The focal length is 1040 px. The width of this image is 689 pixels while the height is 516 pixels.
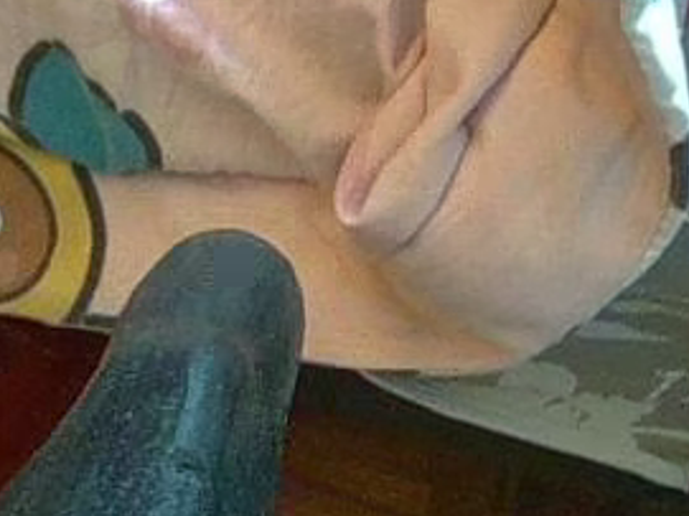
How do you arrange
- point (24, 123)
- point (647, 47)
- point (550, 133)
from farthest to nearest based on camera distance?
point (24, 123) → point (550, 133) → point (647, 47)

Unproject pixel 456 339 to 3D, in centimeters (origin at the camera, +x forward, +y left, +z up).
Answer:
(26.5, -2.9, -2.1)

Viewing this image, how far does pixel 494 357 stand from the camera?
263 millimetres

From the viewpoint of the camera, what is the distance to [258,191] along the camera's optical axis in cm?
28.0

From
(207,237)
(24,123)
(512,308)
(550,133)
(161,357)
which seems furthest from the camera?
(24,123)

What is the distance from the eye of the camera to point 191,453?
0.065 meters

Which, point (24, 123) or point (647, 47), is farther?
point (24, 123)

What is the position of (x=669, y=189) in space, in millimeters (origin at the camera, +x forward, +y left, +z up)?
(216, -69, 15)

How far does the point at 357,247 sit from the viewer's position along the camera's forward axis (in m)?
0.245

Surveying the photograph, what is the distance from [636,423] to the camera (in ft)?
1.347

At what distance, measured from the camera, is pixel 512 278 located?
9.41 inches

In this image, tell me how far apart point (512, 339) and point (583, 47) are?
7.7cm

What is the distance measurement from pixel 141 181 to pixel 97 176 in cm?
1.4

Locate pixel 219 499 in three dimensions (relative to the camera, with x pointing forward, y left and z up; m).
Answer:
(0.065, 0.008, -0.015)

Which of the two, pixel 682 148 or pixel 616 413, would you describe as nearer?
pixel 682 148

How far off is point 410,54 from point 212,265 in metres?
0.159

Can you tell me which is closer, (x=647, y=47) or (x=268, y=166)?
(x=647, y=47)

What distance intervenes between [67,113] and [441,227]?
0.116 m

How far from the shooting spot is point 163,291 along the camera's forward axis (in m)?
0.089

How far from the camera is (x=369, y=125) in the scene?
0.826 feet

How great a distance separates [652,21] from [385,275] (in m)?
0.098

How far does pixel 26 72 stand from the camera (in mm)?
287
